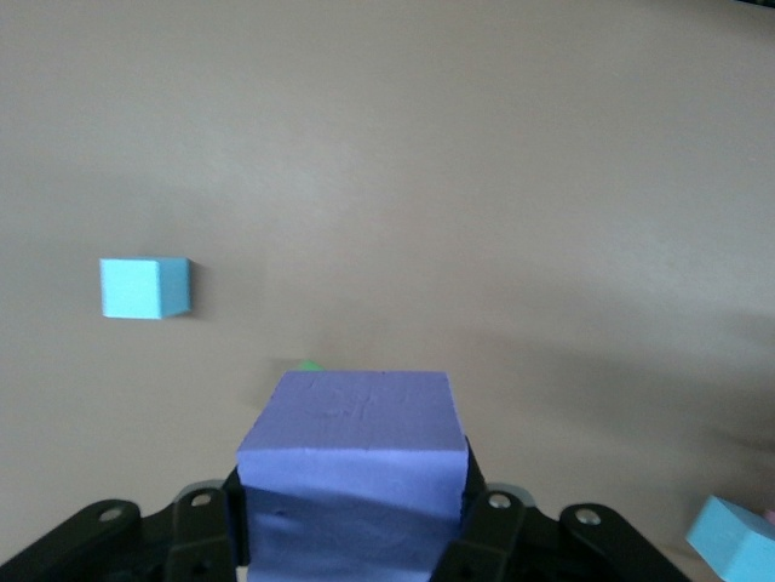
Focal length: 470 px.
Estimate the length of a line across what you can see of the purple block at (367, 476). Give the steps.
Real size ≈ 5.9 cm
Edges: (240, 476), (465, 476)
Size in the image = 465 - 240 = 225 px
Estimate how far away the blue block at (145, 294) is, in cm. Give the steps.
Real size ≈ 6.1 cm
Edges: (145, 257), (145, 318)
Size in the image = 318 - 257 = 61 px
Depth = focal length × real size / size in the image = 470 × 6.1 / 61 = 47.0 cm
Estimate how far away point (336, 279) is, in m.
0.514
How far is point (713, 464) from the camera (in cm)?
51.0
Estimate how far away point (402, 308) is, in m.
0.513
